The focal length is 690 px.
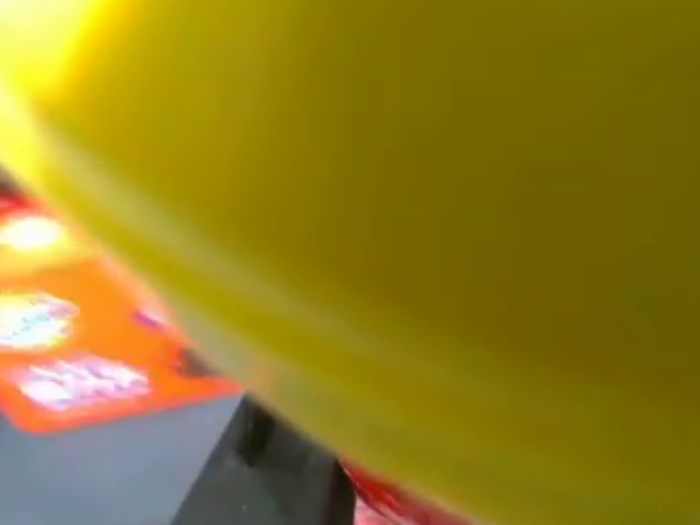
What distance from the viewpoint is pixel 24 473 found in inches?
12.90

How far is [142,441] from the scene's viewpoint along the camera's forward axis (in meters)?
0.329

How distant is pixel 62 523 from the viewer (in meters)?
0.305

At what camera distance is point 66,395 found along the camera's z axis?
1.069ft

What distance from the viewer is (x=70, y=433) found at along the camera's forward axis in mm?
339

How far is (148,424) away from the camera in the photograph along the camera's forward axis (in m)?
0.336

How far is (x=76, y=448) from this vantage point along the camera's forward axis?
0.332m

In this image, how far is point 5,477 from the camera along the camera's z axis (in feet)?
1.075

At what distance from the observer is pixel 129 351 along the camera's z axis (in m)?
0.314
